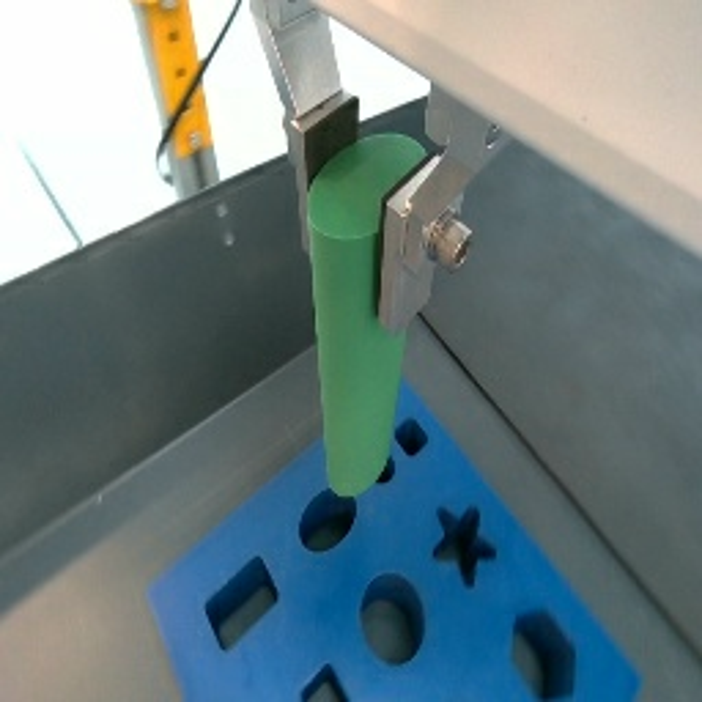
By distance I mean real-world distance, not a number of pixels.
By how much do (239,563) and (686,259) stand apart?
383 mm

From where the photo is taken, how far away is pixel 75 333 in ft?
1.011

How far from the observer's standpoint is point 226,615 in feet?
1.018

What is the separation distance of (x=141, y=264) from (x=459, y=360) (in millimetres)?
304

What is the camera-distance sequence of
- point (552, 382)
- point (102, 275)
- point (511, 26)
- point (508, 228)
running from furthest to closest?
point (508, 228)
point (552, 382)
point (102, 275)
point (511, 26)

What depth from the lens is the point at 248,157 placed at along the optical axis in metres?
0.416

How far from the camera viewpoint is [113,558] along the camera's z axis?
338 mm

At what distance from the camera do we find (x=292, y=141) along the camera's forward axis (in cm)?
13.3

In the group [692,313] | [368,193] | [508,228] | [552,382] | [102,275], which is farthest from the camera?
[508,228]

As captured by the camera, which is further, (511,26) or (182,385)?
(182,385)

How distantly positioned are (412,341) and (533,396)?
0.126 meters

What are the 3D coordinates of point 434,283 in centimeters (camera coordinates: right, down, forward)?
(9.9, -5.5, 46.4)

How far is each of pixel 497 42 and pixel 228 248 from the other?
1.023 ft

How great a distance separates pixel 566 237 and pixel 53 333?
42.4cm

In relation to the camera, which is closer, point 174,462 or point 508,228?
point 174,462

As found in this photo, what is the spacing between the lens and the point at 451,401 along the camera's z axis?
1.392 feet

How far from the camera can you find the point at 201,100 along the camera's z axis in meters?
0.343

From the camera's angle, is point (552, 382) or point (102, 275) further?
point (552, 382)

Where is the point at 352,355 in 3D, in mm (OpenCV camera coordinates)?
(3, 1, 157)

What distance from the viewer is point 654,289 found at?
34.8 centimetres

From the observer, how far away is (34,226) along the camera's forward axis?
0.338m

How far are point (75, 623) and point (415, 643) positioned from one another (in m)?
0.250

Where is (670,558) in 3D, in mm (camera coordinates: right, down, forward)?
(255, 121, 330)
